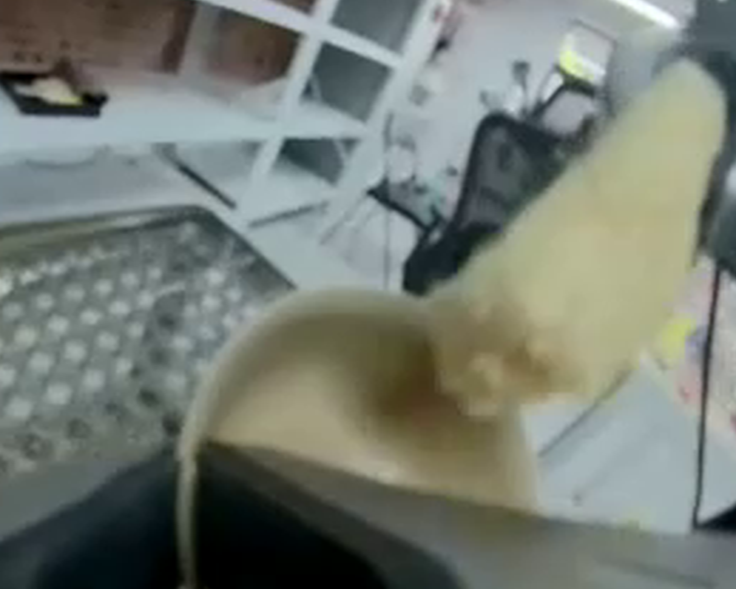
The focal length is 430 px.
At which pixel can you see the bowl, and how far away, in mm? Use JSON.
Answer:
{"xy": [370, 399], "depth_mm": 156}

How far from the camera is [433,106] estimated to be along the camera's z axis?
421.0 centimetres

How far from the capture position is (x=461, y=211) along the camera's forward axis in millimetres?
1226

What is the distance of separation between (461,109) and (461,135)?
273 millimetres

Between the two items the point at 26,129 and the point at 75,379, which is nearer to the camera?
the point at 75,379

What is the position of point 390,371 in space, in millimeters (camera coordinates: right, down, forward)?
(8, 26, 155)

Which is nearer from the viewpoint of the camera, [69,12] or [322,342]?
[322,342]

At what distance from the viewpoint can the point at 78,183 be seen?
121.3 cm

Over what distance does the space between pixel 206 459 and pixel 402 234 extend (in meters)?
2.85

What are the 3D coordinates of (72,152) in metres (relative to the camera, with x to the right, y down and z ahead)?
(-1.073, -0.533, 1.271)

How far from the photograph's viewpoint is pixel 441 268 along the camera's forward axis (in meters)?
1.30

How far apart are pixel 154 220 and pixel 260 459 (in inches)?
22.44

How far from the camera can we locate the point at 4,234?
37.6 centimetres

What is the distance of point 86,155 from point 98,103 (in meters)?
0.66

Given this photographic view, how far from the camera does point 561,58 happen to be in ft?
15.10

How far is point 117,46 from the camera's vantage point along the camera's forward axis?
1243 millimetres

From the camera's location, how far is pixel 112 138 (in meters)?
0.85

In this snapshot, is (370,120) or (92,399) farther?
(370,120)
